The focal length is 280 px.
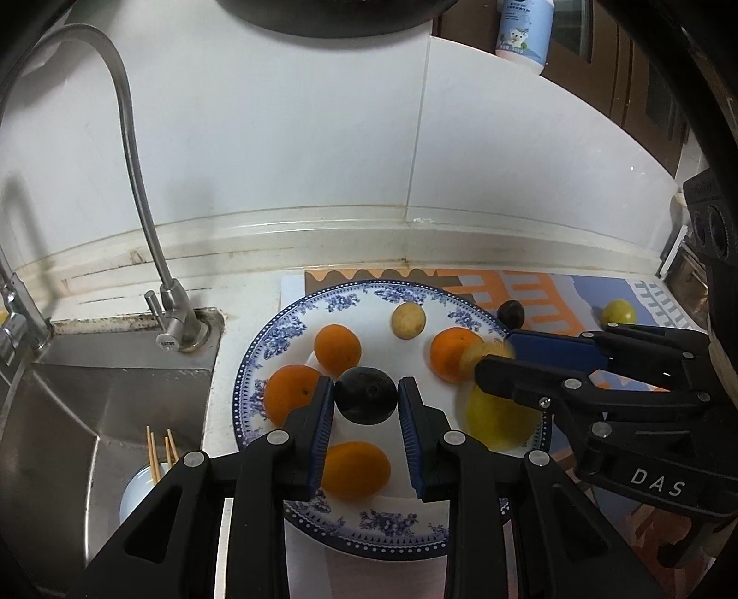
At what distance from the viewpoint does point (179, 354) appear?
212 millimetres

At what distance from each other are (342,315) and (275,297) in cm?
6.9

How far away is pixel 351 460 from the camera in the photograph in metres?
0.124

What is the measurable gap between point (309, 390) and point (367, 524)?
79 millimetres

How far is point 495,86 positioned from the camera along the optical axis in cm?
18.9

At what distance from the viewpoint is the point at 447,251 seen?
0.307 m

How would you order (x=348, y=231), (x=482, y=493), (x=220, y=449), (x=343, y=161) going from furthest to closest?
(x=348, y=231) → (x=343, y=161) → (x=220, y=449) → (x=482, y=493)

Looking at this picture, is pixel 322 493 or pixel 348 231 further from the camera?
pixel 348 231

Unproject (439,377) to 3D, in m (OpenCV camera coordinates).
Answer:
(0.053, 0.046, 0.195)

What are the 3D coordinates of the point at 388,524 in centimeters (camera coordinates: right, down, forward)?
(1.2, 10.7, 11.4)

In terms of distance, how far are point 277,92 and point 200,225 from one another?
150 millimetres

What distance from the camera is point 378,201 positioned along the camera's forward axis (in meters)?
0.268

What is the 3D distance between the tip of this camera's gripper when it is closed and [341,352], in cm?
5.2

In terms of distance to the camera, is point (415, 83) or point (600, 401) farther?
point (415, 83)

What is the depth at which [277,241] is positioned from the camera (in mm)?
265

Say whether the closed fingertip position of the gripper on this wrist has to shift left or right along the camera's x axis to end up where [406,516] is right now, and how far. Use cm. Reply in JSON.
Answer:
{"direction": "right", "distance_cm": 2.2}

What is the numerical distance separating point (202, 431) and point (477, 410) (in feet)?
0.601

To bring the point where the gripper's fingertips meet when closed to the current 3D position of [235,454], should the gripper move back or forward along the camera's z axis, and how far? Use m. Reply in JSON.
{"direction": "back", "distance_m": 0.059}

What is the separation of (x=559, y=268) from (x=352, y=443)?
0.381 metres

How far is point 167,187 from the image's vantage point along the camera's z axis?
21.0 cm

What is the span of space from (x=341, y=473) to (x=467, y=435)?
0.074 metres

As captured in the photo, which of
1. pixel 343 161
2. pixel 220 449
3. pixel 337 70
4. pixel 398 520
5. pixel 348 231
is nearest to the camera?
pixel 398 520

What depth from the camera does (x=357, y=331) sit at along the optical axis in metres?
0.220

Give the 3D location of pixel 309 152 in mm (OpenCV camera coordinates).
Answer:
(-50, -144, 223)

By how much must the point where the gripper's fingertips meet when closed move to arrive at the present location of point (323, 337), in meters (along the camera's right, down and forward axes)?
(-0.027, -0.019, 0.053)

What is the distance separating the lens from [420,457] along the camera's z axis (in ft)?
0.235

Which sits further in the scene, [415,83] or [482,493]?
[415,83]
